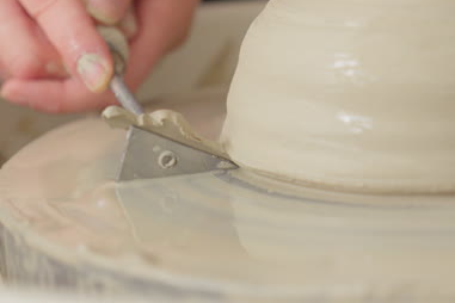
**Looking at this photo, what's the depth of the pottery tool?**
It's 40 centimetres away.

**Tell me the distance between the camera and pixel <265, 69>.**
I'd say 39 centimetres.

**Estimate the distance from the camera to pixel <148, 230>.**
Roughly 36 centimetres from the viewpoint.

**In this picture, how far from the camera is pixel <422, 103>?**
37 centimetres.

**Calculate the distance from the pottery tool seen at <148, 142> to pixel <422, 103>.**
My estimate is 9 centimetres.

**So how far away from us is pixel <159, 144> in this picture?**
It's 40 centimetres away.

